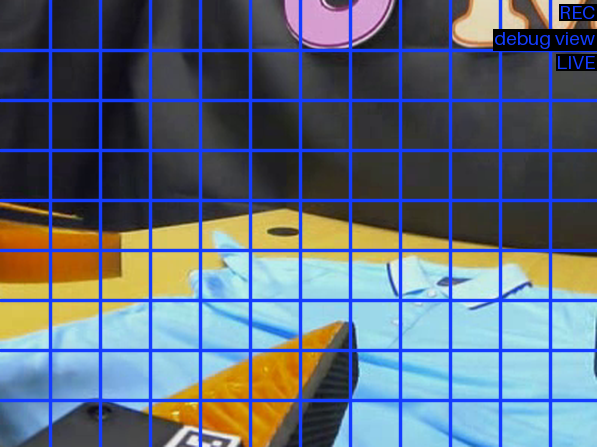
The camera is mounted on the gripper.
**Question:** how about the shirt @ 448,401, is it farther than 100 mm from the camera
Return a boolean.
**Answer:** true

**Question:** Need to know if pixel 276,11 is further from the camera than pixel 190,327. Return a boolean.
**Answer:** true

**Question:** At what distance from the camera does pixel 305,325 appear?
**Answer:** 435 mm.

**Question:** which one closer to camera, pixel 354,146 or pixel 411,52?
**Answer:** Pretty sure it's pixel 411,52.

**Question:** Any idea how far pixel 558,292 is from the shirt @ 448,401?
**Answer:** roughly 255 mm

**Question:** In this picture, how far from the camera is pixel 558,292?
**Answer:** 470 mm or so.

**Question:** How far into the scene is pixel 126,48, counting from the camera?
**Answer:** I'd estimate 928 mm.

